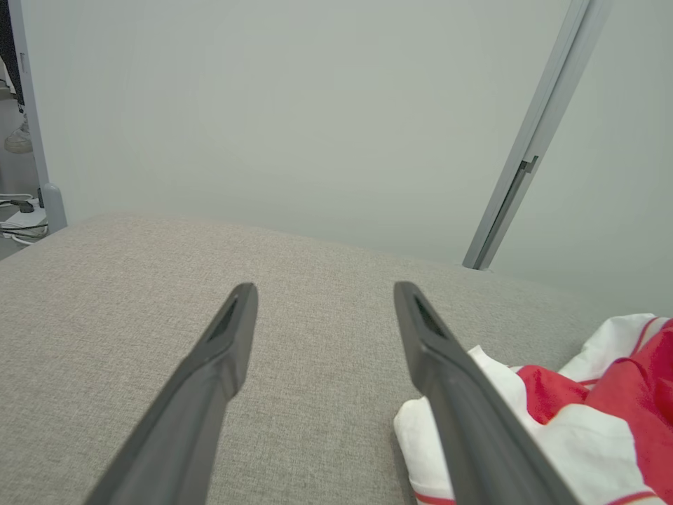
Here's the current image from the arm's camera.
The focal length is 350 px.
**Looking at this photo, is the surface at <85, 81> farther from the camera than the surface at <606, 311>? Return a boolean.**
True

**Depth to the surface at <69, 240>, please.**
36.2 cm

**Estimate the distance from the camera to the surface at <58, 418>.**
19.1 cm

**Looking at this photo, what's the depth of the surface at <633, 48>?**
56.3 cm

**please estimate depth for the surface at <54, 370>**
21.6 cm

